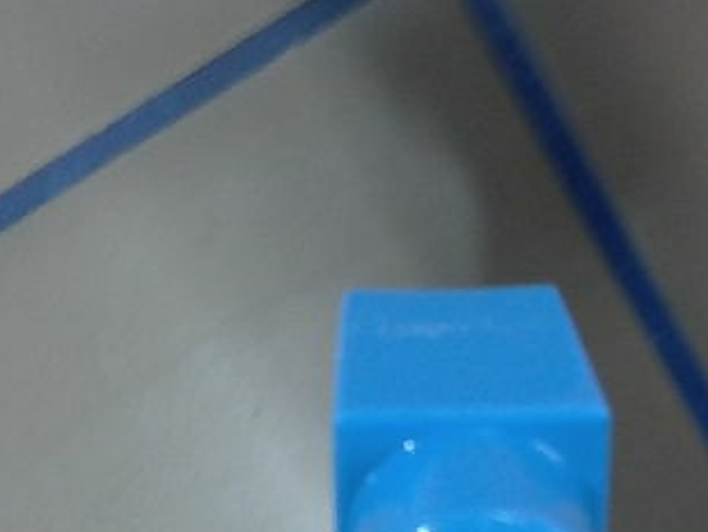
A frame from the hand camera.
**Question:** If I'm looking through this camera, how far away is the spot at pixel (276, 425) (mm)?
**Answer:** Looks like 351 millimetres.

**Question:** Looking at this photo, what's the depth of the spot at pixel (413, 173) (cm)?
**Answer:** It's roughly 33.1 centimetres from the lens.

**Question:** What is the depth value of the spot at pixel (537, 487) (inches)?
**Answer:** The depth is 5.0 inches.

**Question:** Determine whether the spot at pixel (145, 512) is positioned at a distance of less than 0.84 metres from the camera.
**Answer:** Yep

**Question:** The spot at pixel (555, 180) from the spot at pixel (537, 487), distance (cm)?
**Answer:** Best guess: 20.8 centimetres.

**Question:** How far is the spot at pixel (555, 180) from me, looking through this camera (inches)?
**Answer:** Maybe 12.8 inches.

